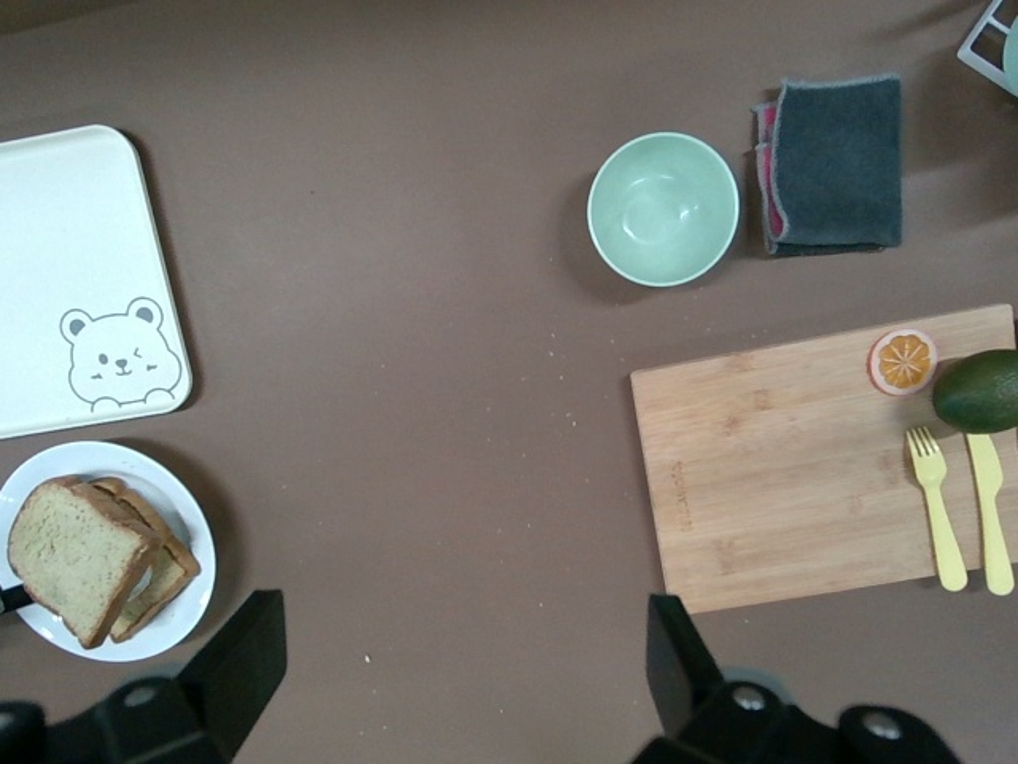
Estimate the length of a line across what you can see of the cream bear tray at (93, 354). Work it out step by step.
Real size ≈ 27.1 cm
Opposite edges: (53, 134), (98, 422)
Size in pixels = √((98 − 53)² + (422 − 134)²) = 291 px
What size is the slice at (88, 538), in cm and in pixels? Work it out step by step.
Real size ≈ 11.7 cm
Opposite edges: (39, 602), (116, 503)
Size in pixels = √((116 − 39)² + (602 − 503)²) = 125 px
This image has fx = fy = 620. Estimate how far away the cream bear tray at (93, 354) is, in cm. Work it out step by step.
Depth = focal length × real size / size in pixels = 620 × 27.1 / 291 = 57.7 cm
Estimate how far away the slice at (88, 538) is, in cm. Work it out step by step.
Depth = focal length × real size / size in pixels = 620 × 11.7 / 125 = 58.0 cm
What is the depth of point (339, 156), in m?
0.552
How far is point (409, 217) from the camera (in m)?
0.556
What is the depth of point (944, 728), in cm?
59.5
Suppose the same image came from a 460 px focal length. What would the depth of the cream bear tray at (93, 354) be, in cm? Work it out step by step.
Depth = focal length × real size / size in pixels = 460 × 27.1 / 291 = 42.8 cm
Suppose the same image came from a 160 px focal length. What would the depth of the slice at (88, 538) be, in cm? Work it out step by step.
Depth = focal length × real size / size in pixels = 160 × 11.7 / 125 = 15.0 cm
